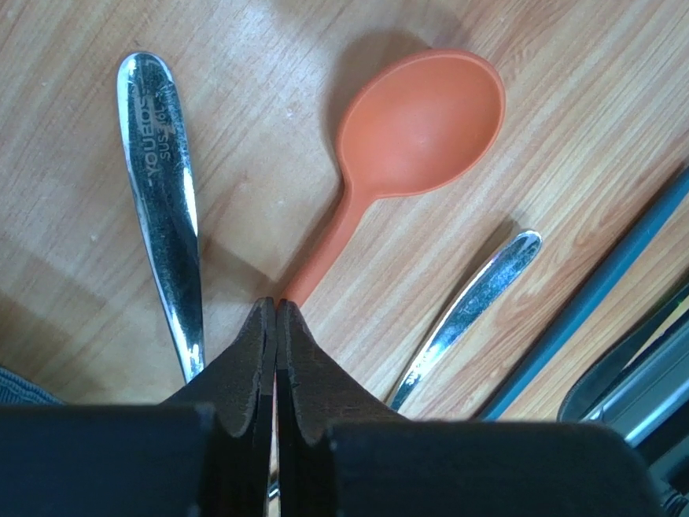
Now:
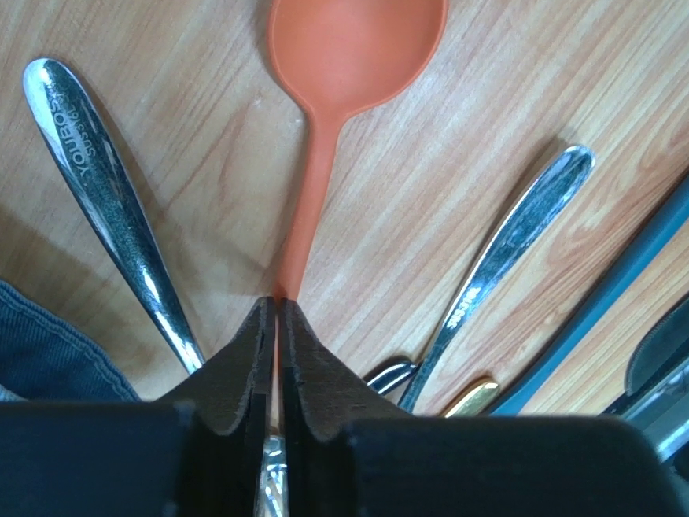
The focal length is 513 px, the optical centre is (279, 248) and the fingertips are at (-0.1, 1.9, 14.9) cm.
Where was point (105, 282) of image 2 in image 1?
[84, 348]
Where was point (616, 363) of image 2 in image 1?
[549, 408]
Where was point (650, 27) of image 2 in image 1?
[587, 128]
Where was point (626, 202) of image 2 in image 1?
[562, 272]
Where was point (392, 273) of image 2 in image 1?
[359, 337]
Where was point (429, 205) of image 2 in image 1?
[394, 277]
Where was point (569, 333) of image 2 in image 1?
[513, 384]
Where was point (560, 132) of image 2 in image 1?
[511, 214]
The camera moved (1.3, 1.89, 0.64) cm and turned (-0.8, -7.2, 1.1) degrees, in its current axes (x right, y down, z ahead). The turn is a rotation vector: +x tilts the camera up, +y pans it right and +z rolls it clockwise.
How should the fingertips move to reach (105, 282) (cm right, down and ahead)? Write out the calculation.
Match in image 1: (84, 348)
Lens distortion: small
With the camera's turn undone = (84, 348) rotated by (0.8, 7.2, -1.1) degrees = (157, 340)
Parallax in y = 340 - 282 = 58 px
Pixels from centre = 340 - 248 = 92 px
Depth = (focal length * move down - pixels from centre * move ahead) / parallax = (513 * 1.89 - 92 * 0.64) / 58 = (969.57 - 58.88) / 58 = 910.69 / 58 = 15.7 cm
Right of the camera = (x - centre x) * depth / focal length = (105 - 279) * 15.7 / 513 = -5.3 cm
Down from the camera = (y - centre y) * depth / focal length = (282 - 248) * 15.7 / 513 = 1.0 cm
From the fingertips = (right, down, depth) - fingertips = (-5.3, 1.0, 15.7) - (-0.1, 1.9, 14.9) = (-5.2, -0.9, 0.8) cm
Would the fingertips close on that exact spot? no
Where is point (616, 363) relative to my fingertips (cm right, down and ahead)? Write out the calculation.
Match in image 1: (549, 408)
Lens distortion: small
With the camera's turn undone = (549, 408) rotated by (0.8, 7.2, -1.1) degrees = (639, 406)
Parallax in y = 406 - 363 = 43 px
Pixels from centre = 406 - 248 = 158 px
Depth = (focal length * move down - pixels from centre * move ahead) / parallax = (513 * 1.89 - 158 * 0.64) / 43 = (969.57 - 101.12) / 43 = 868.45 / 43 = 20.2 cm
Right of the camera ~ 13.5 cm
Down from the camera ~ 4.6 cm
From the fingertips = (right, down, depth) - fingertips = (13.5, 4.6, 20.2) - (-0.1, 1.9, 14.9) = (13.6, 2.7, 5.3) cm
Would the fingertips close on that exact spot? no
